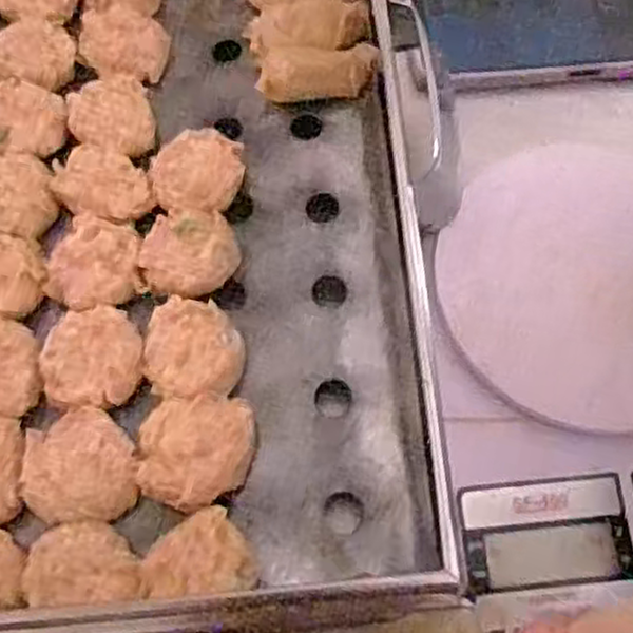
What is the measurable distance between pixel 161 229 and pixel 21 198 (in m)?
0.071

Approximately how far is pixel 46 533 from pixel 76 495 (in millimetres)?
17

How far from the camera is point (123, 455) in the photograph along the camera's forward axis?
33.0 centimetres

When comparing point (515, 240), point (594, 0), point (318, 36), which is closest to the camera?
point (515, 240)

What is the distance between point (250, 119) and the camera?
407 millimetres

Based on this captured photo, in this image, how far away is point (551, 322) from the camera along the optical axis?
354 mm

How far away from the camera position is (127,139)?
387 mm

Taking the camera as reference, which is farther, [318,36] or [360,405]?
[318,36]

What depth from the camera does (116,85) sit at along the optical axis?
400 millimetres

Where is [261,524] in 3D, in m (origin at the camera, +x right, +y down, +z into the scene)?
(-0.022, 0.084, 0.338)

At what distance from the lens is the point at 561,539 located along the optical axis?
0.335 metres

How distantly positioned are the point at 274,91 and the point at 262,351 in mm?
138

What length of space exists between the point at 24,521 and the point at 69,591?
0.114 ft

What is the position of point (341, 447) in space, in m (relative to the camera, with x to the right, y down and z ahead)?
(0.011, 0.055, 0.349)

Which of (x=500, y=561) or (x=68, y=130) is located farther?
(x=68, y=130)

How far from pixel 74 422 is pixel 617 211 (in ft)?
0.850

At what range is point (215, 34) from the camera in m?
0.442

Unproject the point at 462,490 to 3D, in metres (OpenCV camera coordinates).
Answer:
(0.060, 0.070, 0.337)

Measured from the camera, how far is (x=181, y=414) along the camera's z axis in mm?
337

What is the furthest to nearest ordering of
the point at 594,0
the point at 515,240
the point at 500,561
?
the point at 594,0
the point at 515,240
the point at 500,561

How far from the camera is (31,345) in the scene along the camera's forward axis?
1.152 ft

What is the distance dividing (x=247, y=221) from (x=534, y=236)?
13.6cm

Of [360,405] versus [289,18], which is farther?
[289,18]
